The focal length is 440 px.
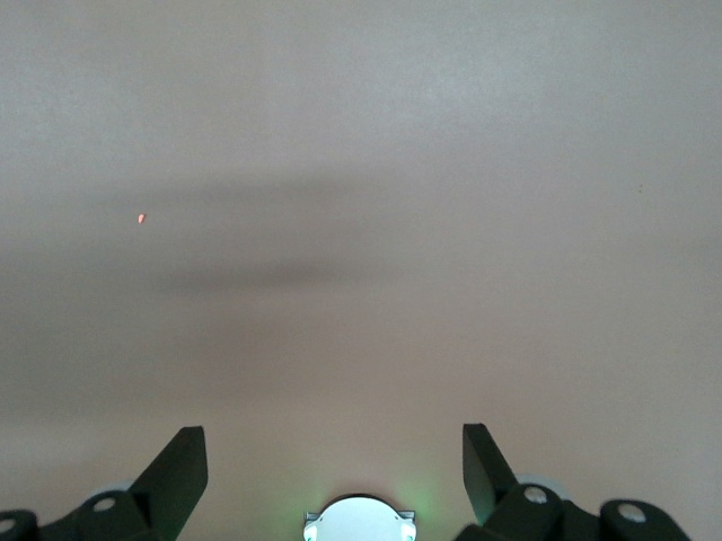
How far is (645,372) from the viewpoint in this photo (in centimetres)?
63.3

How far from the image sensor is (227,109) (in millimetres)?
533

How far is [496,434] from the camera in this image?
66.8 cm

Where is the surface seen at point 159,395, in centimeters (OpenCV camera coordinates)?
(-30.8, 18.5, 65.3)

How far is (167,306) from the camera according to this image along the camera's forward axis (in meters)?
0.61

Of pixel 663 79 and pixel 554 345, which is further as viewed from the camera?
pixel 554 345

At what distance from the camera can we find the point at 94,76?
1.714ft

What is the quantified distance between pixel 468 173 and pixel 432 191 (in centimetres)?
5.0

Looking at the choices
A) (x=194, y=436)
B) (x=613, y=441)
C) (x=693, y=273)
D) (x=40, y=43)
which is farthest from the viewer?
(x=613, y=441)

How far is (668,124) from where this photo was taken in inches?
20.92

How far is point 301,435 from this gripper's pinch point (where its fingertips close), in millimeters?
550

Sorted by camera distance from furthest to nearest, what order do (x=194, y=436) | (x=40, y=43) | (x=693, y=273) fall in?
(x=693, y=273)
(x=40, y=43)
(x=194, y=436)

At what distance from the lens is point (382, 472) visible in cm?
69.2

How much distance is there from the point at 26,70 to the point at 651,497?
1.08m

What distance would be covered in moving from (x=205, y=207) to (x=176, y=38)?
201 mm

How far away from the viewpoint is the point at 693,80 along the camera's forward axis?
516 mm

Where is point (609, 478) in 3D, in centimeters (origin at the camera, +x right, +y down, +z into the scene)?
(39.3, 33.0, 69.1)

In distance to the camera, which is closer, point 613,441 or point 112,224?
point 112,224

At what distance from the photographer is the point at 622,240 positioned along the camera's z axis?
57.5 cm

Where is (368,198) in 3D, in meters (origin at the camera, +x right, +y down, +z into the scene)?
(0.006, -0.095, 0.564)

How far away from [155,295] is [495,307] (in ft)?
1.56

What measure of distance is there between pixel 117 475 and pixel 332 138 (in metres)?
0.63

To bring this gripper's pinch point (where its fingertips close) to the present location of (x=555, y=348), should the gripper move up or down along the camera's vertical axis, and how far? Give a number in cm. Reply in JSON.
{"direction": "down", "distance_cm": 5.0}

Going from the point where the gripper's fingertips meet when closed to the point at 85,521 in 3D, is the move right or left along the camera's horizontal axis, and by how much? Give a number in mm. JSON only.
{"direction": "left", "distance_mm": 52}

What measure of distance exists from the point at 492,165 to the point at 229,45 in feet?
1.15

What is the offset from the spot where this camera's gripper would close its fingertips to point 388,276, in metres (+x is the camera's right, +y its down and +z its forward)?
(0.044, -0.054, 0.431)

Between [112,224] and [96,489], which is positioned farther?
[96,489]
